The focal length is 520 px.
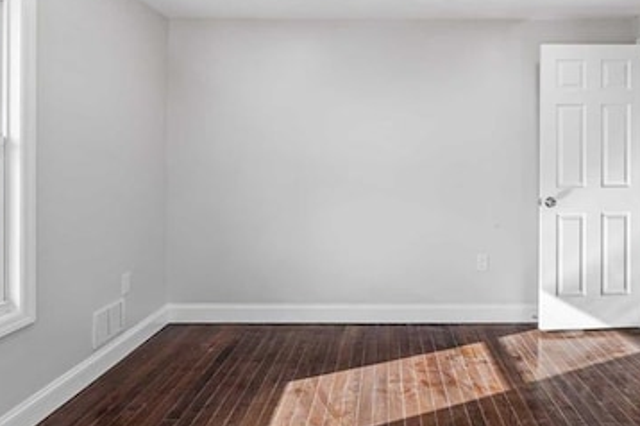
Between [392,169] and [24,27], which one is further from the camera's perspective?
[392,169]

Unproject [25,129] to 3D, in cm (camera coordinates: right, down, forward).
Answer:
(-139, -41, 252)

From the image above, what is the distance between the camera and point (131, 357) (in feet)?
11.8

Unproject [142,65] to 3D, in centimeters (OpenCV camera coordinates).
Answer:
(-126, -106, 367)

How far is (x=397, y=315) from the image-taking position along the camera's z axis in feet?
13.7

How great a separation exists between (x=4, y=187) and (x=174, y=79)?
74.3 inches

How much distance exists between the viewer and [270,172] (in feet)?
13.6

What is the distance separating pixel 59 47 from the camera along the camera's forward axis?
2.73 meters

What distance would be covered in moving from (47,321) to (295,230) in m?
1.88

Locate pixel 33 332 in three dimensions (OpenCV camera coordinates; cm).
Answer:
(-138, 56, 268)

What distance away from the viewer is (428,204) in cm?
409

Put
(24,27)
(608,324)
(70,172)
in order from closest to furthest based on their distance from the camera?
(24,27) → (70,172) → (608,324)

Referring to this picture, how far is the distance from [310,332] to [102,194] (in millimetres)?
1786

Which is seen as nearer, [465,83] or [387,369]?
[387,369]

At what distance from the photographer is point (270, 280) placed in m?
4.24

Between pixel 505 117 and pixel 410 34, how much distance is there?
3.27 feet

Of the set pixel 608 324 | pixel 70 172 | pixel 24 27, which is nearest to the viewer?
pixel 24 27

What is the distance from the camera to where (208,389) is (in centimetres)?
309

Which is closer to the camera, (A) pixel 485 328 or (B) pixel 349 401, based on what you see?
(B) pixel 349 401

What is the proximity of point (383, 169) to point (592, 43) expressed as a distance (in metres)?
1.92

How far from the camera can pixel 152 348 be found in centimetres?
376

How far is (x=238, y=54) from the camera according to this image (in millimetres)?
4056

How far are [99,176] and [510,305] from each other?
3.12 meters
